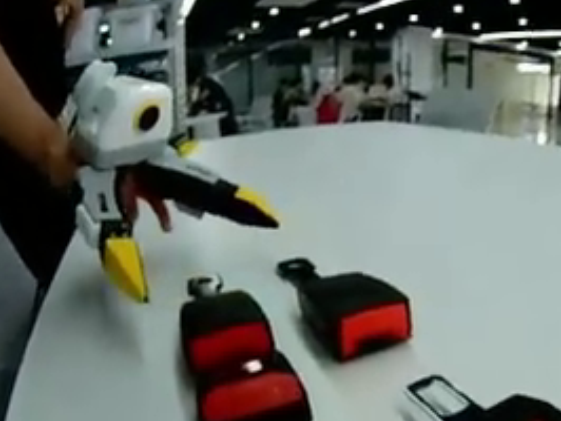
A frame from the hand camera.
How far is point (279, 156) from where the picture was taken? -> around 102cm
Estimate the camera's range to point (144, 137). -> around 36cm
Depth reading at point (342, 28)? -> around 605cm
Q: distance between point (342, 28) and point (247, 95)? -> around 163cm
